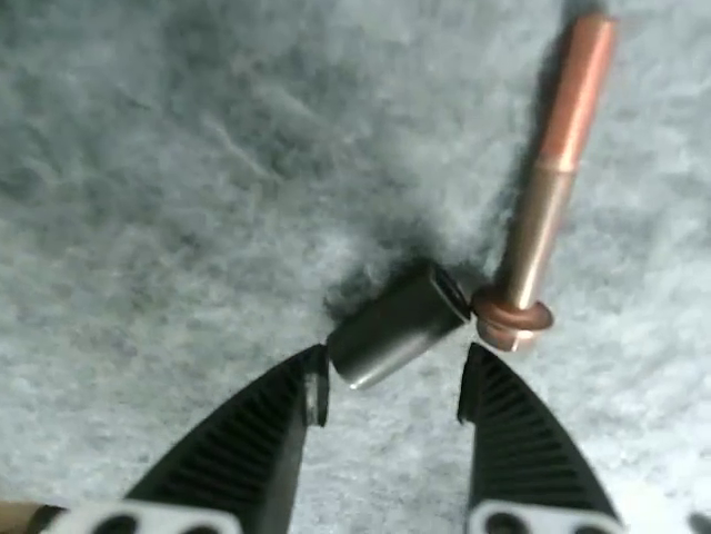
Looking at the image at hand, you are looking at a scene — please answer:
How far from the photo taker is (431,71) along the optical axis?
0.335ft

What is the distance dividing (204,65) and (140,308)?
64 millimetres

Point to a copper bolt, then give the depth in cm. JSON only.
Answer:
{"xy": [547, 189], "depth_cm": 11.0}

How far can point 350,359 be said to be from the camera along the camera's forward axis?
0.13 meters

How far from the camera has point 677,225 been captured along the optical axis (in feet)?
0.40

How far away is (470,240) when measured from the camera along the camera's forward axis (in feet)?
0.40

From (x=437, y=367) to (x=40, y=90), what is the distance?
116 millimetres

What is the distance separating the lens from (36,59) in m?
0.10

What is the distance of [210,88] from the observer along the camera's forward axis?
10.2 cm

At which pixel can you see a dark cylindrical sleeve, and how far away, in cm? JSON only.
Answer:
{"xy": [397, 323], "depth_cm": 12.3}

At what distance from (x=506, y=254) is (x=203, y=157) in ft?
0.24

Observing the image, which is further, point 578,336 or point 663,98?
point 578,336

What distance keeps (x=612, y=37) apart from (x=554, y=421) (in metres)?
0.07

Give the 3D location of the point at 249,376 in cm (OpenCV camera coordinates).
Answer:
(-3.4, 3.1, 14.2)

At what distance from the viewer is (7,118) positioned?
103mm

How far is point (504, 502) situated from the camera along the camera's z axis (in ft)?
0.26

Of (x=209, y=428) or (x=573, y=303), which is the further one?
(x=573, y=303)

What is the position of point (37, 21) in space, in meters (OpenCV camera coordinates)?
(-0.063, -0.047, 0.094)
